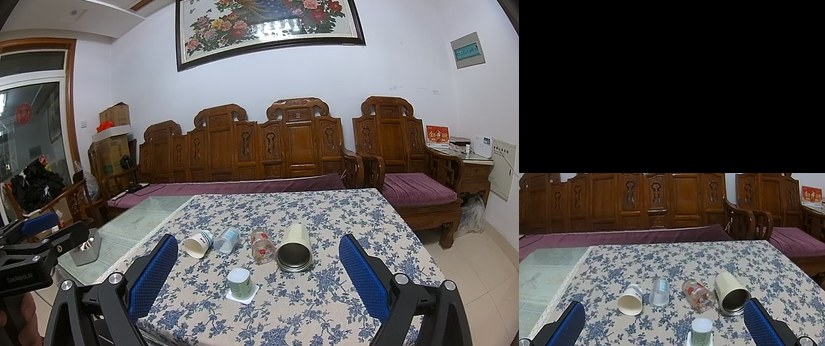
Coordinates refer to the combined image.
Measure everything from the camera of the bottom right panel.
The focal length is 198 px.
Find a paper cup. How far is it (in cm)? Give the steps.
Position in the image: (630, 299)
Edges: (622, 293), (642, 308)
Span in the image = sqrt((642 - 622)^2 + (308 - 293)^2) = 25 px
True span ≈ 7.0 cm
Depth = focal length * true span / span in the image = 198 * 7.0 / 25 = 55.4 cm
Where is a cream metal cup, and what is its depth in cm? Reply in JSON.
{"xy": [730, 293], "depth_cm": 53.1}
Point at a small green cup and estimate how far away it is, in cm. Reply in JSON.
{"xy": [701, 329], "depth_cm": 40.4}
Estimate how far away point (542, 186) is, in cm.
160.7
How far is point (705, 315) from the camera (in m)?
0.531
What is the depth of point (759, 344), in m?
0.089
